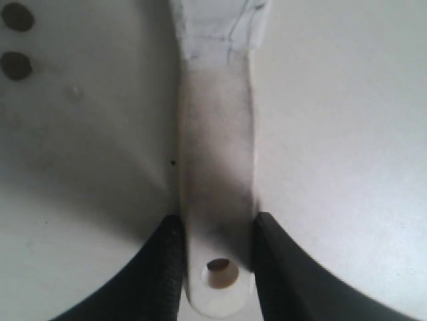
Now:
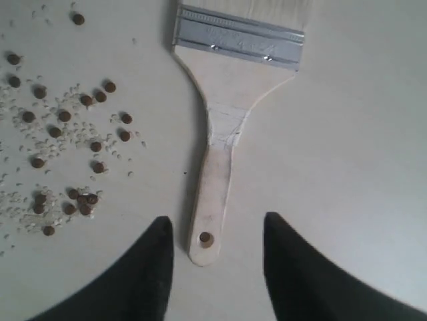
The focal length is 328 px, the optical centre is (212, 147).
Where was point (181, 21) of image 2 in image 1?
out of view
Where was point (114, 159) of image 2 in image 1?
out of view
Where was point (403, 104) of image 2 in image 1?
out of view
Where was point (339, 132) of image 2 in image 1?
out of view
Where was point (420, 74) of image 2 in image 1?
out of view
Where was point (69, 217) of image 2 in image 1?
out of view
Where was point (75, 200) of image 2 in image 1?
out of view
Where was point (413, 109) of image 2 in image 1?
out of view
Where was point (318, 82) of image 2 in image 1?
out of view
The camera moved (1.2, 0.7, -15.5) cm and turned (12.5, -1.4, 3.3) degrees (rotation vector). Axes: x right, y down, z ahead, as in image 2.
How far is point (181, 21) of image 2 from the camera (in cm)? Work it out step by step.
In image 1: out of view, so can't triangulate
Estimated depth ≈ 24.3 cm
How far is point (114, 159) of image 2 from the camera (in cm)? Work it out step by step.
In image 1: out of view, so can't triangulate
Estimated depth ≈ 25.4 cm
